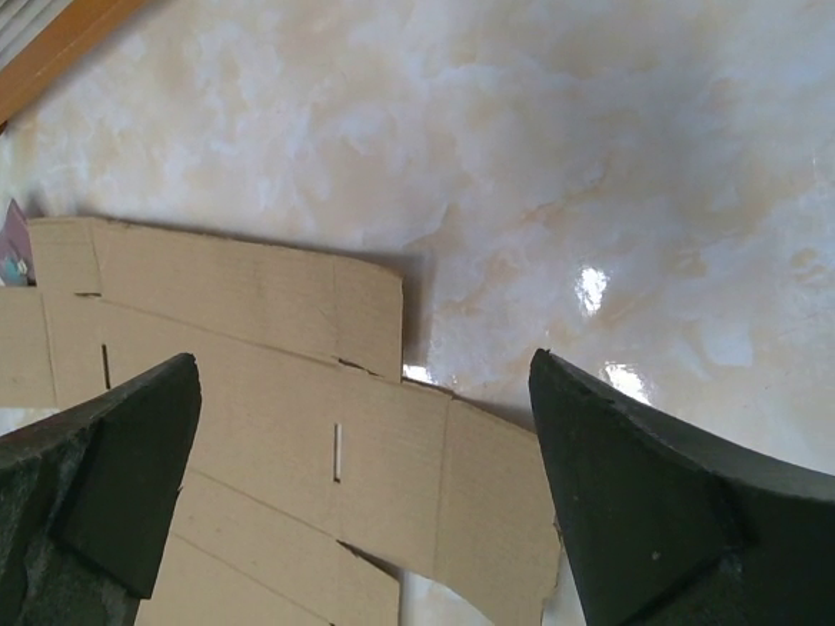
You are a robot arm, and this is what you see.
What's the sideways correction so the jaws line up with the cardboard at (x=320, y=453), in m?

0.024m left or so.

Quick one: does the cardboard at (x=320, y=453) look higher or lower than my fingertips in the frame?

In the frame, the cardboard at (x=320, y=453) appears lower than the fingertips.

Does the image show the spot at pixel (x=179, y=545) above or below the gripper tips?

In the image, the spot at pixel (x=179, y=545) is below the gripper tips.

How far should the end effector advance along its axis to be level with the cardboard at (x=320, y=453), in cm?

The cardboard at (x=320, y=453): 3.0cm.

